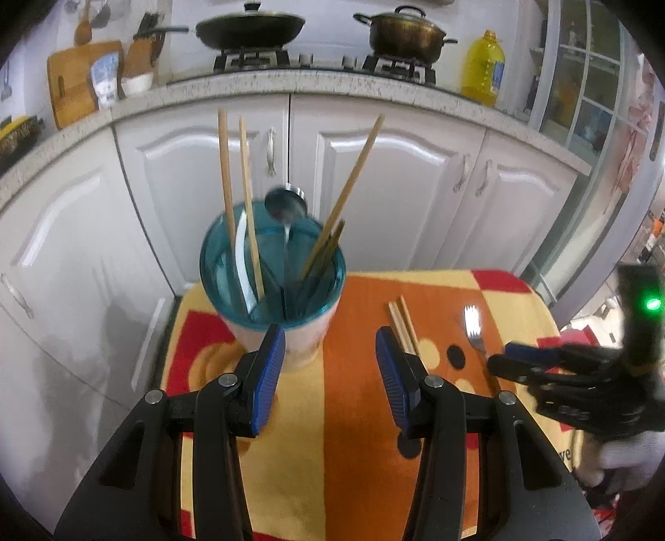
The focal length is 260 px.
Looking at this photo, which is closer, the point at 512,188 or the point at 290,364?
the point at 290,364

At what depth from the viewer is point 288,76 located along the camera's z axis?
36.3 centimetres

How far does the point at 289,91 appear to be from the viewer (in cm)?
40.3

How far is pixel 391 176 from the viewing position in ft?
1.809

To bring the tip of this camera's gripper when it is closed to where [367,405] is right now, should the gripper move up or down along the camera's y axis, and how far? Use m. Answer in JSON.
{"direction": "down", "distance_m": 0.107}

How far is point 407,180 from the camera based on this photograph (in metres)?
0.560

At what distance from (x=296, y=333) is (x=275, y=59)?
2.601 feet

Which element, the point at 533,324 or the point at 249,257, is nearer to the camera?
the point at 249,257

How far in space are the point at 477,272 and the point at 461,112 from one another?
0.334 metres

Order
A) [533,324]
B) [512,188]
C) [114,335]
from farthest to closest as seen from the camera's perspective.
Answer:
[512,188], [114,335], [533,324]

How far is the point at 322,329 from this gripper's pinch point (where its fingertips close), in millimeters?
85

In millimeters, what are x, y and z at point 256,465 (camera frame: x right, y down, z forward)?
(-70, 187, 189)

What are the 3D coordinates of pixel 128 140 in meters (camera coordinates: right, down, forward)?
(-0.489, -0.320, 0.417)

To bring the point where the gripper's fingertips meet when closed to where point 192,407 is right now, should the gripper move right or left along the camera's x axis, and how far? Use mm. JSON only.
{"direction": "left", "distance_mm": 45}

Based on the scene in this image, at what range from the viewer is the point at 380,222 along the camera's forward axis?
647 mm

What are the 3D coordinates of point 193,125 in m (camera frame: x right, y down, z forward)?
(-0.291, -0.316, 0.430)

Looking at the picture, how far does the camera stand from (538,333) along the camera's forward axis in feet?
1.028

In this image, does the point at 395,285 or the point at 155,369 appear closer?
the point at 395,285

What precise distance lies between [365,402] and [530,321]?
0.319m

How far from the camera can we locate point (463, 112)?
40.5cm

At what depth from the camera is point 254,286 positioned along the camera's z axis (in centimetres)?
25.0

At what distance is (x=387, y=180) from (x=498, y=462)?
0.587 m

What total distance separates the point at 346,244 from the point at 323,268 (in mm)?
472

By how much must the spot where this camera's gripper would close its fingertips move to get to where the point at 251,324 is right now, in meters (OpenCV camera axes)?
(-0.055, 0.002, 0.045)

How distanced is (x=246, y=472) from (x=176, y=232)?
26.04 inches

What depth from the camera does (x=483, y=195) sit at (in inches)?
22.77

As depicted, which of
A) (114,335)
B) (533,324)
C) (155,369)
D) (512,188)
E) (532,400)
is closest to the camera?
(532,400)
